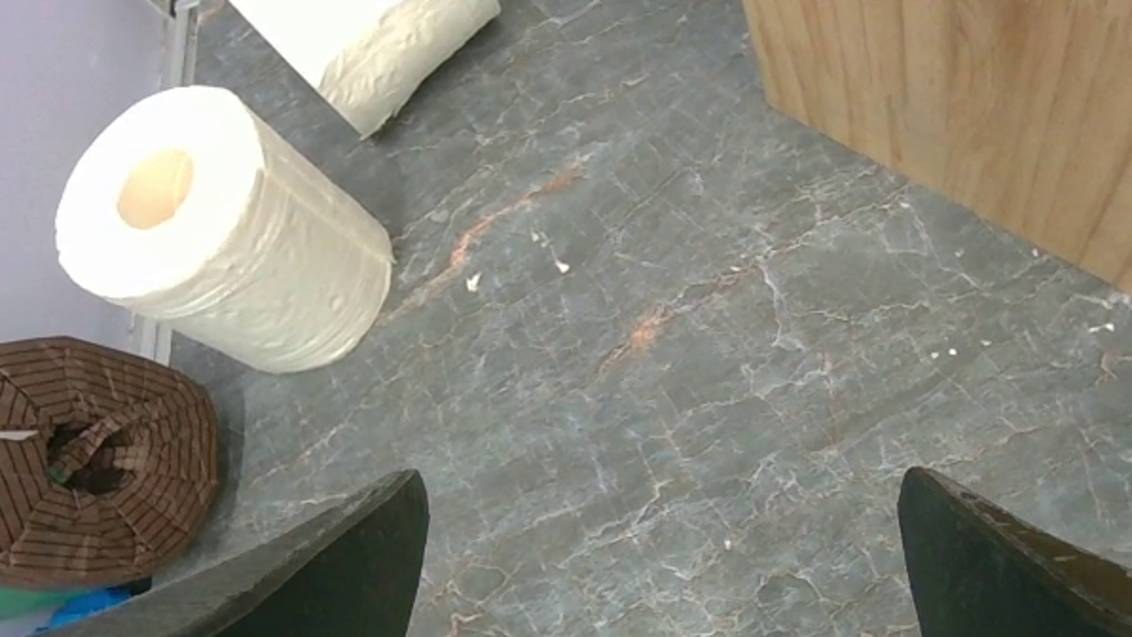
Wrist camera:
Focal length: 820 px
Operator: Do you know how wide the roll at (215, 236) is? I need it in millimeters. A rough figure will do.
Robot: 95
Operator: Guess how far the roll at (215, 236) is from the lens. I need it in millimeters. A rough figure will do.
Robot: 327
